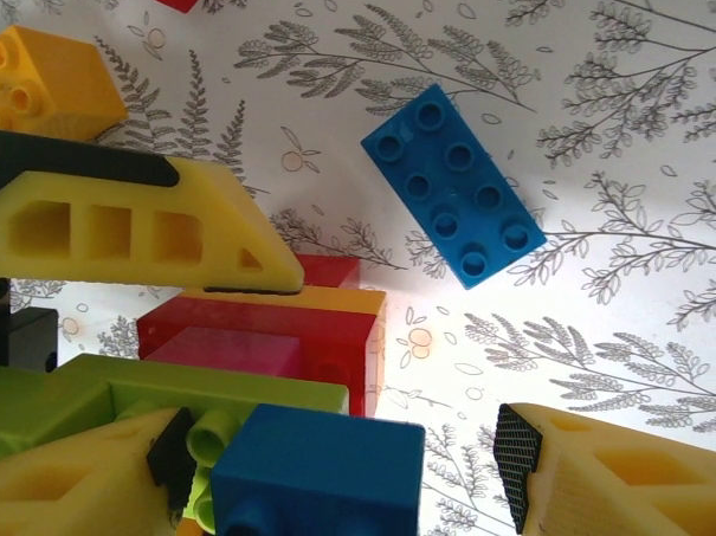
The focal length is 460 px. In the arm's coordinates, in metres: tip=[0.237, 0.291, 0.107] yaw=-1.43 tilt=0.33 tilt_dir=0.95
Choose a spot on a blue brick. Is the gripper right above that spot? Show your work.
Blue brick: pixel (314, 470)
Where the gripper would land: (346, 427)
Error right in the picture ≈ 0.001 m
Error up in the picture ≈ 0.008 m (as if seen from straight overhead; perspective puts the point's pixel below the landing spot)
Picture right, in the arm's axes = (cos(yaw), sin(yaw)) = (cos(-1.43), sin(-1.43)) = (0.140, -0.990)
Picture up, in the arm's axes = (-sin(yaw), cos(yaw)) = (0.990, 0.140)
Move = error right × picture right + error up × picture up = 0.001 × (0.140, -0.990) + 0.008 × (0.990, 0.140) = (0.008, 0.000) m
New position = tip + move = (0.237, 0.291) + (0.008, 0.000) = (0.245, 0.291) m
Distance to move = √(0.008² + 0.000²) = 0.008 m
Lined up (within 0.02 m)? 0.008 < 0.02, so yes
